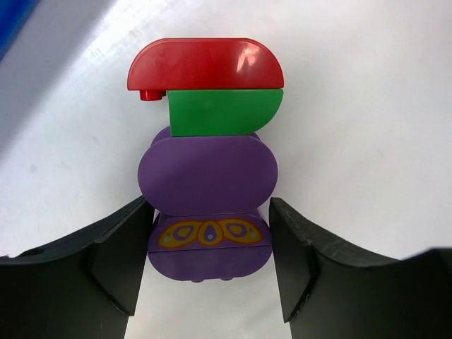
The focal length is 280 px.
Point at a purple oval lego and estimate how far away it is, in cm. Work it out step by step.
Pixel: (191, 176)
Endpoints: (138, 177), (277, 174)
Size in pixels = √((277 - 138)² + (177 - 174)²) = 139 px
True size ≈ 6.2 cm
Distance = focal length · true size / size in pixels = 280 · 6.2 / 139 = 12.5 cm
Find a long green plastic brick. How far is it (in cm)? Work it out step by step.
Pixel: (212, 112)
Endpoints: (170, 113), (276, 111)
Size in pixels = √((276 - 170)² + (113 - 111)²) = 106 px
True size ≈ 4.4 cm
Distance = focal length · true size / size in pixels = 280 · 4.4 / 106 = 11.6 cm
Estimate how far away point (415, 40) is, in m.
0.159
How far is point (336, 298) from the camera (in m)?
0.062
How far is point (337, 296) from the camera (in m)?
0.062
